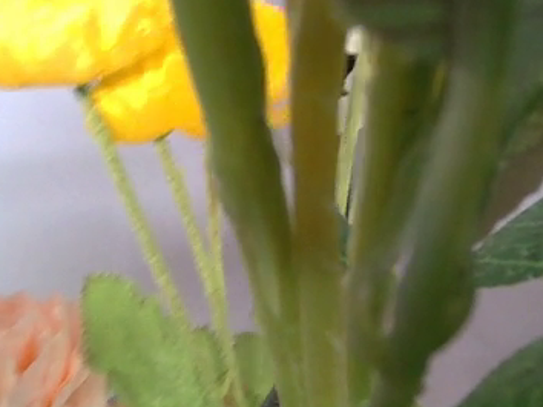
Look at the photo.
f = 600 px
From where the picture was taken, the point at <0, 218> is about 52.9 centimeters away.
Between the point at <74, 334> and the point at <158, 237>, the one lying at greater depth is the point at <158, 237>.
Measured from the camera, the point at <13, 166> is 50.8 centimeters away.
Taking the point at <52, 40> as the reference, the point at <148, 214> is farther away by 44.3 centimeters.
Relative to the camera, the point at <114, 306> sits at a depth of 20.0 centimeters.
